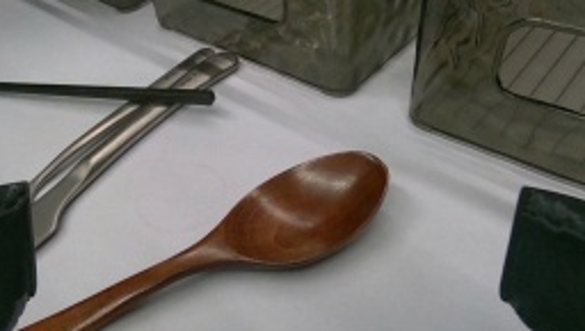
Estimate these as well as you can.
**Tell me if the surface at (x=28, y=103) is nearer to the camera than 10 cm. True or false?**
False.

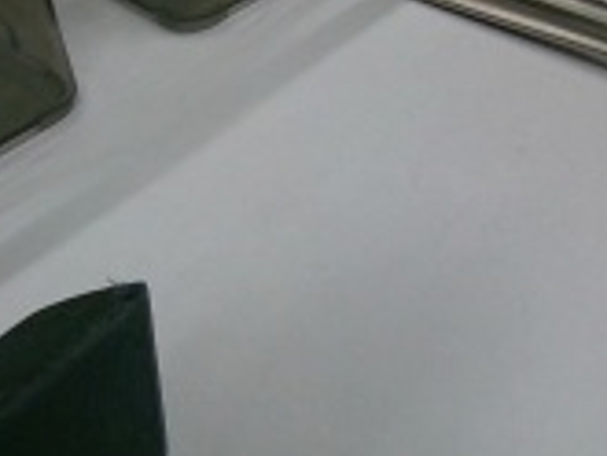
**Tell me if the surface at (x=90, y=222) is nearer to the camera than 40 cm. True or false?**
True.

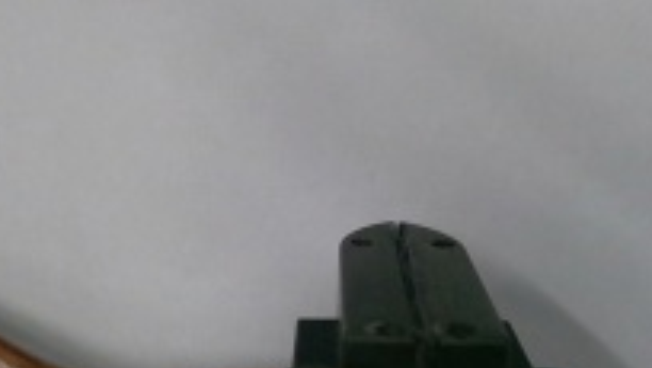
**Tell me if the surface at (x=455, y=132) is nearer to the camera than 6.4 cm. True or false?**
False.

